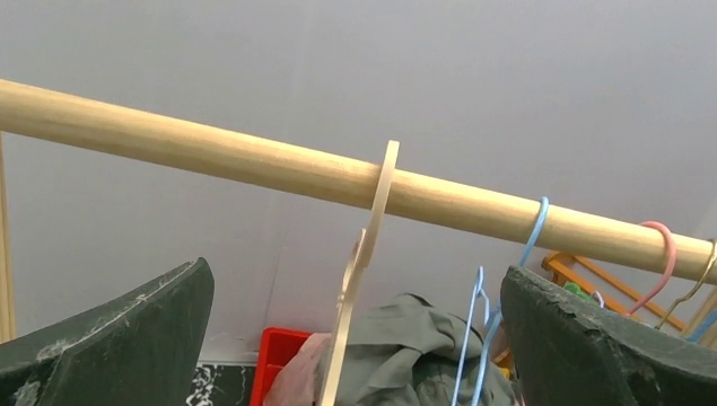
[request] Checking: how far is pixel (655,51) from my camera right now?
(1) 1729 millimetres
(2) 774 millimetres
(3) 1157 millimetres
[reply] 2
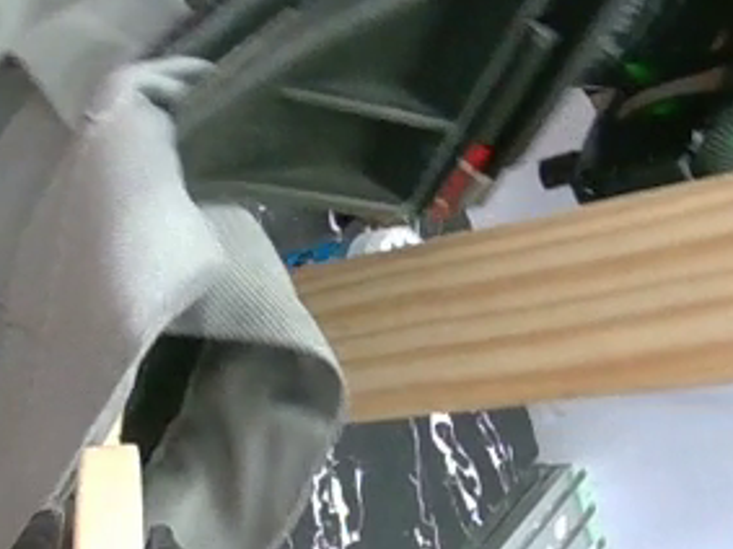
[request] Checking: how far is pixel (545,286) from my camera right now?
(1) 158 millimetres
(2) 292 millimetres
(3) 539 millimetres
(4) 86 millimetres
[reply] 2
